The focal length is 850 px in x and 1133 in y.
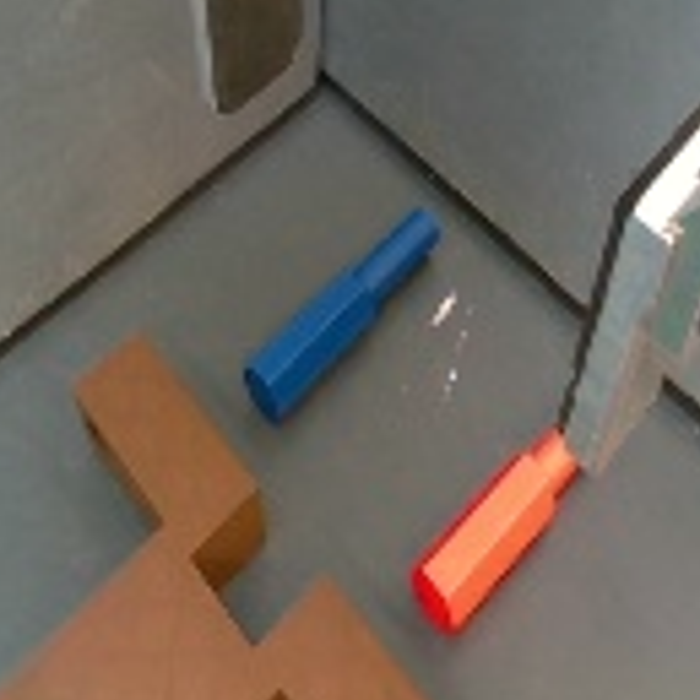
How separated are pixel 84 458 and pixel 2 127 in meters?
0.109

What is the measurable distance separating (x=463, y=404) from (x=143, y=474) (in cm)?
13.1

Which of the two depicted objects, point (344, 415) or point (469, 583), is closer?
point (469, 583)

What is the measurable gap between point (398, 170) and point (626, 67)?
113 mm

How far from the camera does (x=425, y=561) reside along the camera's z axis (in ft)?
0.963

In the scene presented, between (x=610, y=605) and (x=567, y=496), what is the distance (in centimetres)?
3.6

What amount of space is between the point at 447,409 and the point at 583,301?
0.071 m

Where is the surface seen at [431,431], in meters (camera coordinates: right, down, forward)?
(0.033, 0.025, 0.341)

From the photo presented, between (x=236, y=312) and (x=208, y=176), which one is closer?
(x=236, y=312)

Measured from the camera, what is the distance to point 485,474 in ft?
1.087

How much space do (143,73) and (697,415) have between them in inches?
10.31

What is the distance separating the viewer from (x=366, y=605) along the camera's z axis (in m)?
0.305

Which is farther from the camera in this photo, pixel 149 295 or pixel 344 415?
pixel 149 295

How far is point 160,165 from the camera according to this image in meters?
0.389

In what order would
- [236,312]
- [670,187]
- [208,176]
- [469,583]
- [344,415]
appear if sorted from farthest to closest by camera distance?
[208,176] > [236,312] > [344,415] > [469,583] > [670,187]

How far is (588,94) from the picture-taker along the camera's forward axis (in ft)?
1.182

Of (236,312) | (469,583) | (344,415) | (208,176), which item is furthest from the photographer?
(208,176)

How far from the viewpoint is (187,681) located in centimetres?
25.9

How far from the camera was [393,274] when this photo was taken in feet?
1.185

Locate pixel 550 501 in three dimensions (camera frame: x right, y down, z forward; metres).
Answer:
(0.073, 0.042, 0.310)

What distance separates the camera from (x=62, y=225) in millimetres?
366

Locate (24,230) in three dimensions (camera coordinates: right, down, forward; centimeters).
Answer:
(-13.6, -3.7, 35.8)

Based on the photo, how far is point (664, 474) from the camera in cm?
33.2
